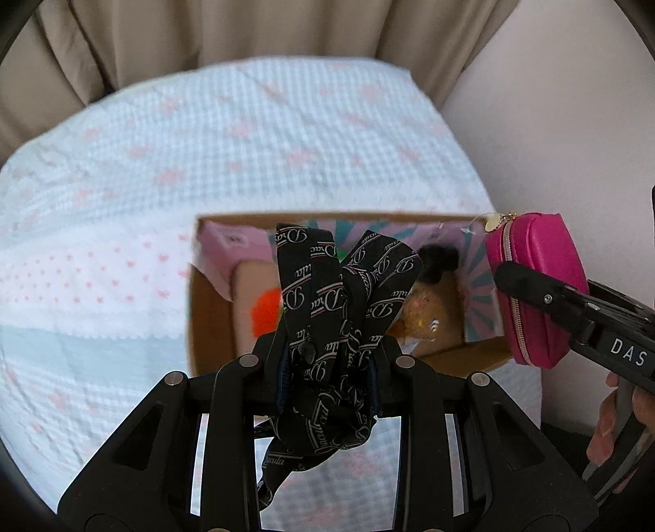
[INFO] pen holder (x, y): Pen holder not visible.
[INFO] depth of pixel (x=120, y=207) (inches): 11.6
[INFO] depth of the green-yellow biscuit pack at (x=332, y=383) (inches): Not in view.
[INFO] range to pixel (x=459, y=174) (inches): 15.9
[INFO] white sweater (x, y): No white sweater in this image.
